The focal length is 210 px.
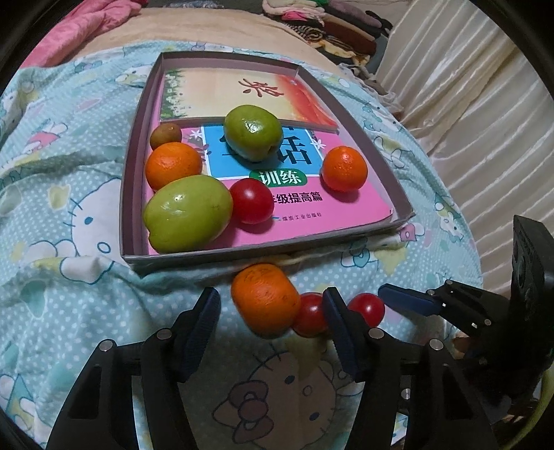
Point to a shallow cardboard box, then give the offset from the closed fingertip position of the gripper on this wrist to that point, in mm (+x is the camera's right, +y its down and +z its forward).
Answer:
[133, 193], offset (-83, -61, -24)

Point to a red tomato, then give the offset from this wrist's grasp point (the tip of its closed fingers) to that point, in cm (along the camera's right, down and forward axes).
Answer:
(251,200), offset (-1.2, -5.6, -0.7)

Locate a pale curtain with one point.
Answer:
[467, 103]

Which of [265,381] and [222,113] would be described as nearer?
[265,381]

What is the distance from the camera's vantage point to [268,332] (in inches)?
4.41

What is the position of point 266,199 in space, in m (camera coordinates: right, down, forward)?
(-0.004, -0.023, 0.127)

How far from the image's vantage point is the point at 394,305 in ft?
0.520

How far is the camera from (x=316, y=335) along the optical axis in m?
0.130

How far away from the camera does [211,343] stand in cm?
10.6

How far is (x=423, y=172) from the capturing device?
0.280m

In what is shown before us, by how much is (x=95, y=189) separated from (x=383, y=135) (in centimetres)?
34.9

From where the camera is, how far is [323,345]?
0.131 metres

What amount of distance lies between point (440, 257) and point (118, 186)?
36.4 cm

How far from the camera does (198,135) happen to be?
0.164 m

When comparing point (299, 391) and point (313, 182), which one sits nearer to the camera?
point (299, 391)

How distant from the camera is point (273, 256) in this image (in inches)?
4.82

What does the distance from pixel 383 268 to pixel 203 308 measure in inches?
6.27

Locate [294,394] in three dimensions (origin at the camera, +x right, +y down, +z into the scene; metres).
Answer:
(0.014, 0.098, 0.107)

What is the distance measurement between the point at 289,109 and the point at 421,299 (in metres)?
0.233

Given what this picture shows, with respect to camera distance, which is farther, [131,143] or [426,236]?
[426,236]

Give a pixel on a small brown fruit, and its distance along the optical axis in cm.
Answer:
(165,135), 12.6 cm
